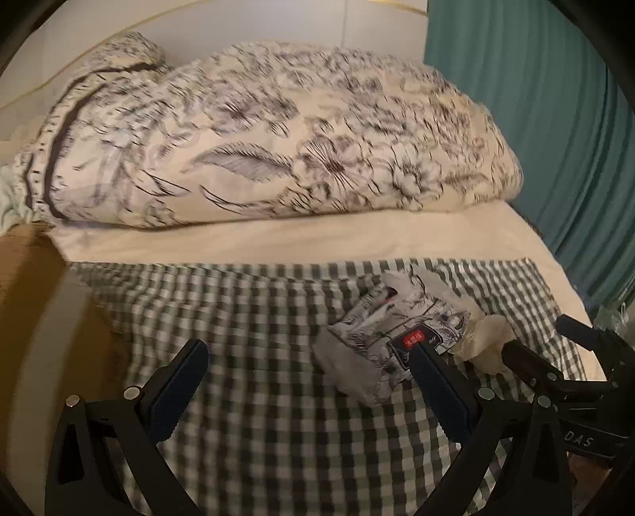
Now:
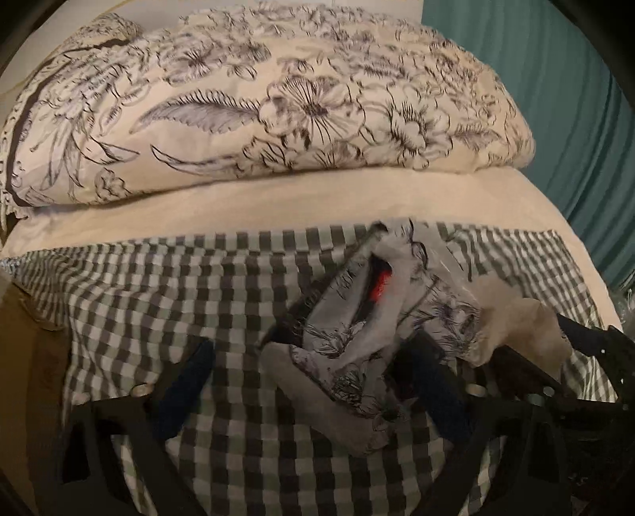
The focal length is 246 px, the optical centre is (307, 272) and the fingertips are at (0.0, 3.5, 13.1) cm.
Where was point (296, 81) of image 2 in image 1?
[320, 141]
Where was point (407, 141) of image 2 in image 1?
[405, 190]
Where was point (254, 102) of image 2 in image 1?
[288, 158]
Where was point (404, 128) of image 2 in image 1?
[403, 180]
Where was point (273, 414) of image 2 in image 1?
[310, 389]
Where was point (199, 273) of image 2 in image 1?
[249, 294]
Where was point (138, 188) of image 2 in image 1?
[185, 219]
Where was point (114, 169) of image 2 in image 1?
[165, 201]
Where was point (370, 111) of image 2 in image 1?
[377, 167]
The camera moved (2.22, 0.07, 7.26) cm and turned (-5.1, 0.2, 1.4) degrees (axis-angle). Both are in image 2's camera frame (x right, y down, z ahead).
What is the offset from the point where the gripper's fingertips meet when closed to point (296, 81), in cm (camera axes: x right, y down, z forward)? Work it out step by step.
Same point in image 1: (320, 141)
Lens distortion: too large to triangulate
Depth ≈ 19.1 cm
Right of the camera ≈ -1.1 cm
Down from the camera ≈ -19.3 cm
From the fingertips = (right, down, depth) - fingertips = (-1.1, -19.3, 19.1) - (0.0, 3.5, 13.1) = (-1.1, -22.8, 6.0) cm
Would the fingertips close on that exact spot? no
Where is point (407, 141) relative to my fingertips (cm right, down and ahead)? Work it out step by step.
Same point in image 1: (405, 190)
Lens distortion: too large to triangulate
Depth ≈ 23.3 cm
Right of the camera ≈ 11.4 cm
Down from the camera ≈ -14.9 cm
From the fingertips = (right, down, depth) - fingertips = (11.4, -14.9, 23.3) - (0.0, 3.5, 13.1) = (11.4, -18.4, 10.2) cm
Would the fingertips close on that exact spot? no
